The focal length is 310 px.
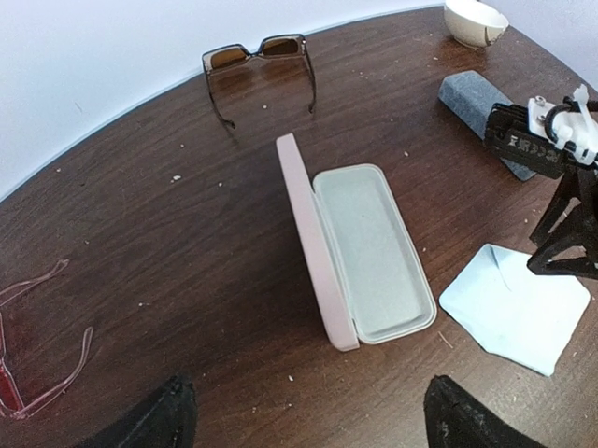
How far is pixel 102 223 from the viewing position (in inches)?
11.89

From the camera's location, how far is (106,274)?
27.4cm

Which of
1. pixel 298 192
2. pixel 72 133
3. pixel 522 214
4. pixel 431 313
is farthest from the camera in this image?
pixel 72 133

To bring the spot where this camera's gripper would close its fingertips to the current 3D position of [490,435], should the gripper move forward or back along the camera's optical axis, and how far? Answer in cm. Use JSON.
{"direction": "back", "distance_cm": 3.8}

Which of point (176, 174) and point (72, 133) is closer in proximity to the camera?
point (176, 174)

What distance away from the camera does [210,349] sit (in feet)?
0.79

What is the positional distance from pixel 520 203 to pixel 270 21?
0.44 metres

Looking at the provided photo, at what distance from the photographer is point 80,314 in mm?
256

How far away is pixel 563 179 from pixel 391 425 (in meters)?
0.23

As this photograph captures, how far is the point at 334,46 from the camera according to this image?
16.86 inches

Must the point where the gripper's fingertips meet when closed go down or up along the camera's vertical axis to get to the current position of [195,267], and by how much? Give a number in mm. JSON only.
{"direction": "up", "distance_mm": 22}

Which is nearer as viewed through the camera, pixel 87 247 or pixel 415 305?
pixel 415 305

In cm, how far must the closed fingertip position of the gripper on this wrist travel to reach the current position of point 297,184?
14.6

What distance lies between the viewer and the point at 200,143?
344mm

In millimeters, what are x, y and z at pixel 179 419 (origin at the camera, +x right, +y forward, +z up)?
(-40, 81, -58)

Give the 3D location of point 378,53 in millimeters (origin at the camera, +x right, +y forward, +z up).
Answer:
(109, 416, 273)

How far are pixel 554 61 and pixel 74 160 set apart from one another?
87.2 centimetres

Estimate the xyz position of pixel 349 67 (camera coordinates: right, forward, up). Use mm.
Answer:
(60, 399, 234)

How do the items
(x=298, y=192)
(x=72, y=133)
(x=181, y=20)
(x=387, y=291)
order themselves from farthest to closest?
1. (x=72, y=133)
2. (x=181, y=20)
3. (x=387, y=291)
4. (x=298, y=192)

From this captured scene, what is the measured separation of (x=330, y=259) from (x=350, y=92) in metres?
0.27

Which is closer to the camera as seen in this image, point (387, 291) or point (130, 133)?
point (387, 291)

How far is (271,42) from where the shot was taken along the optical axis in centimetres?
38.3

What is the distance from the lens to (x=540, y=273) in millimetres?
198

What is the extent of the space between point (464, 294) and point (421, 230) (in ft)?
0.24

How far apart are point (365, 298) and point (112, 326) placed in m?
0.23

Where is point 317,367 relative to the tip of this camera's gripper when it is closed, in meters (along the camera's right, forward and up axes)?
(0.007, 0.139, -0.052)

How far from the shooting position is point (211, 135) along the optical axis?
1.142ft
